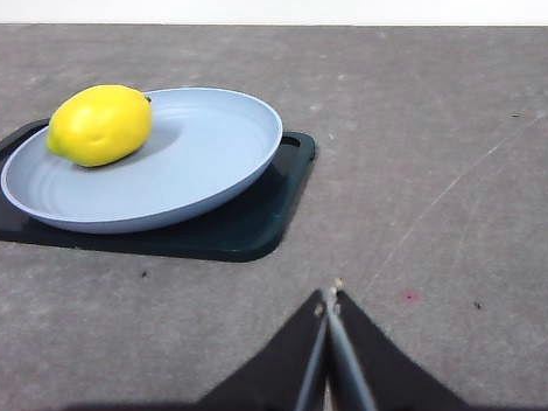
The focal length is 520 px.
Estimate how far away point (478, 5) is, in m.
0.704
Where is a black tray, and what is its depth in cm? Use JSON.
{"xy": [245, 229], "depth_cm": 34.6}
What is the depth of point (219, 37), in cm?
70.5
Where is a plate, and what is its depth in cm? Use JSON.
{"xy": [215, 138], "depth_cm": 43.8}
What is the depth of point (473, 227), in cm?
34.9
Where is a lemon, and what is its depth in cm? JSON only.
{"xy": [103, 122], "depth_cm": 38.3}
